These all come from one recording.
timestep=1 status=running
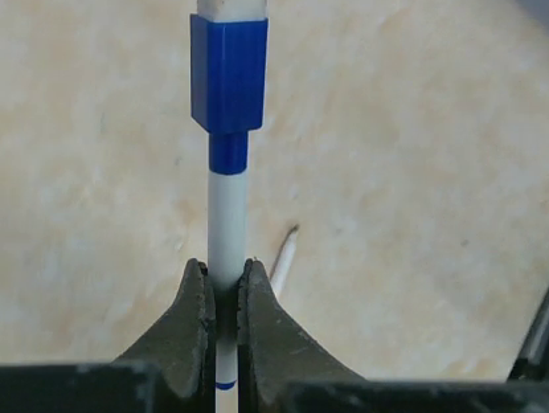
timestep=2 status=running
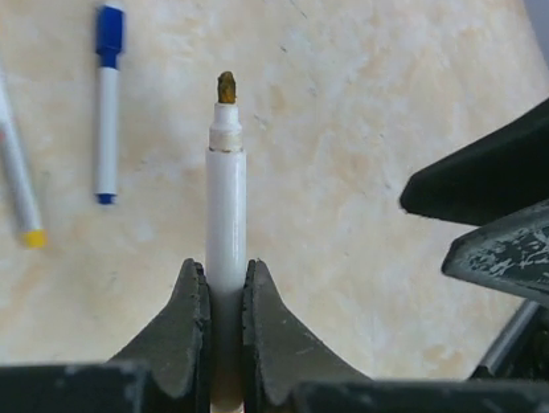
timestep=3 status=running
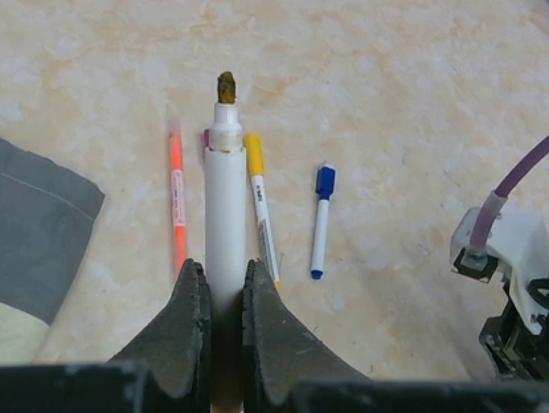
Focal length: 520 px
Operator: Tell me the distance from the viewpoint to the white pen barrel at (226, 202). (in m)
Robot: 0.112
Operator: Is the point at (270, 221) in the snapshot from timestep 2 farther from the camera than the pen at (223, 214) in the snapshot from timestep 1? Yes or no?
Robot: Yes
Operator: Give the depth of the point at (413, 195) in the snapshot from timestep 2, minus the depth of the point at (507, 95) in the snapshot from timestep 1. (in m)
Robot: -0.345
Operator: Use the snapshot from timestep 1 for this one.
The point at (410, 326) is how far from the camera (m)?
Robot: 0.403
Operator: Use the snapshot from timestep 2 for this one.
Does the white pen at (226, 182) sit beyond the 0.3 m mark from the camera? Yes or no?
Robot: No
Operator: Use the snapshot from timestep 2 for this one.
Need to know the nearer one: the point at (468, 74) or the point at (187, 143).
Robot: point at (187, 143)
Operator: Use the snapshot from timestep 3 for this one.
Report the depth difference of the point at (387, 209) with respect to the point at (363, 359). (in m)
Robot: 0.080
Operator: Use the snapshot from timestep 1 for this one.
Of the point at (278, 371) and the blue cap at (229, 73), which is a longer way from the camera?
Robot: blue cap at (229, 73)
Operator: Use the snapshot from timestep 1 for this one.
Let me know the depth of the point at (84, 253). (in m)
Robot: 0.327
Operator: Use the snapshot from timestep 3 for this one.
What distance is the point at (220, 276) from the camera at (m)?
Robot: 0.117
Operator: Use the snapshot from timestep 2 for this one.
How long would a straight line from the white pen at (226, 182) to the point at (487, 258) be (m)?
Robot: 0.078
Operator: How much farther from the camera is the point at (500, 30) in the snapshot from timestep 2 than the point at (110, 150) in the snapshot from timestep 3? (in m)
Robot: 0.176
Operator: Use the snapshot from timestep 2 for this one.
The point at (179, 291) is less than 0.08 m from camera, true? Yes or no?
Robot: No
